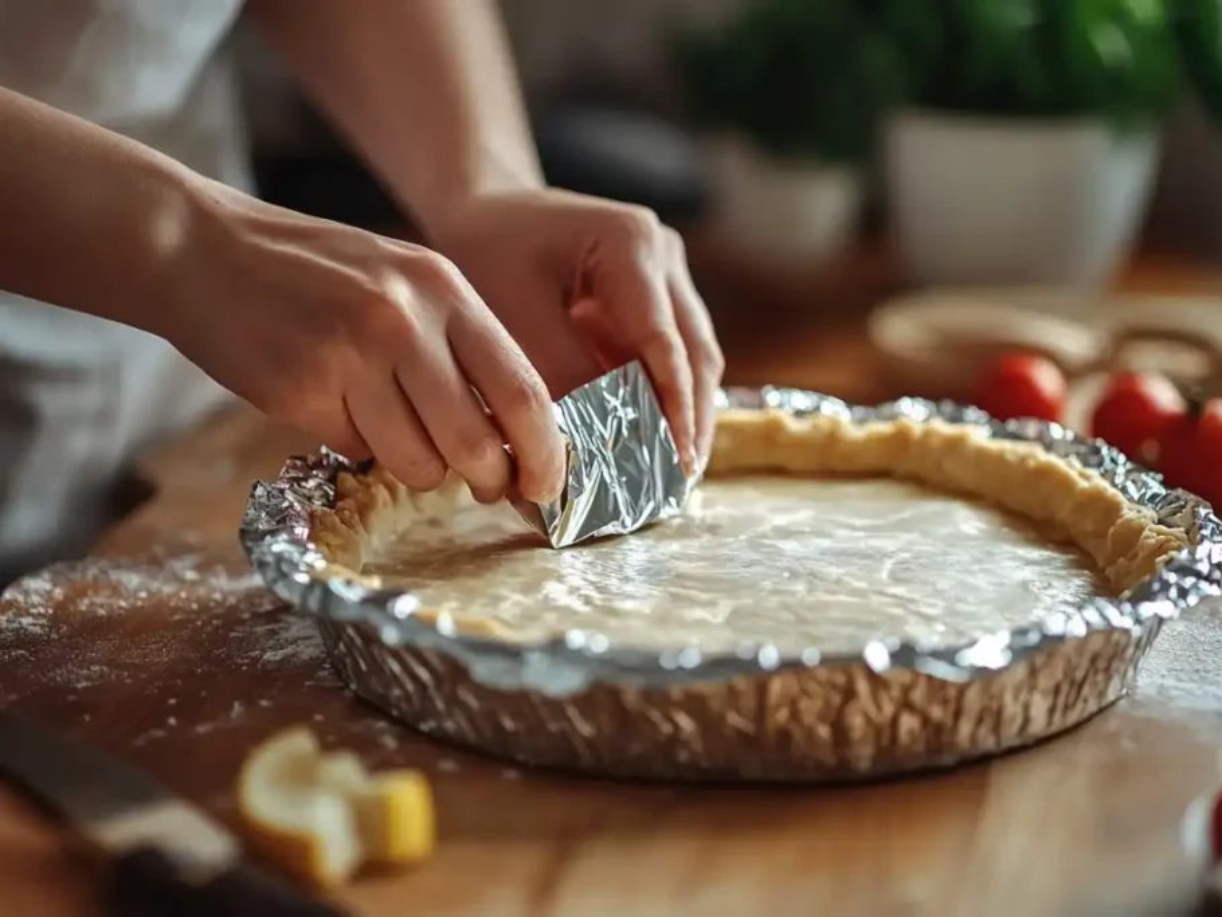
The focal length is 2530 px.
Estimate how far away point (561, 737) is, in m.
0.588
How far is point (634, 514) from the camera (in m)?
0.706
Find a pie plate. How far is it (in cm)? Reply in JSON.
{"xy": [756, 594], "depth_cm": 65.8}
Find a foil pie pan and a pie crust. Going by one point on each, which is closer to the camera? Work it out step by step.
Foil pie pan: at (743, 684), depth ≈ 56.7 cm
Pie crust: at (819, 466), depth ≈ 77.1 cm
Compare the depths: 56.7 < 77.1
Answer: foil pie pan
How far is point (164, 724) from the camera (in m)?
0.620
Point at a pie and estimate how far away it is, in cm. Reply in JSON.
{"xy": [779, 548], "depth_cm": 69.6}
